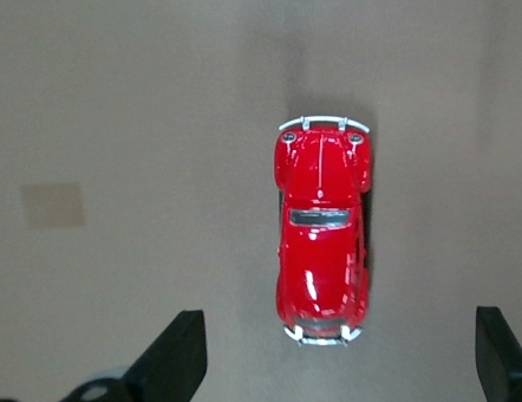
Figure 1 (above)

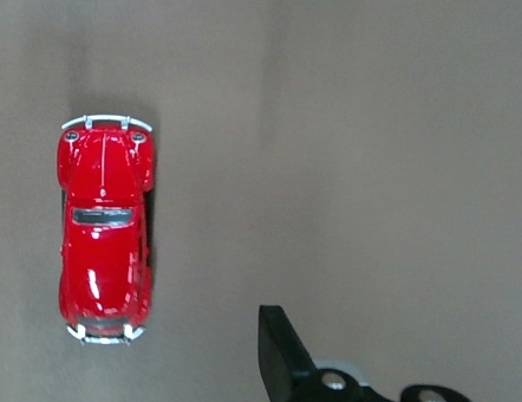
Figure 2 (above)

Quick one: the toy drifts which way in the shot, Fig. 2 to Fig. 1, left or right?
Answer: right
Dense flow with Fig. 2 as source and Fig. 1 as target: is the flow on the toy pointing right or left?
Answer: right
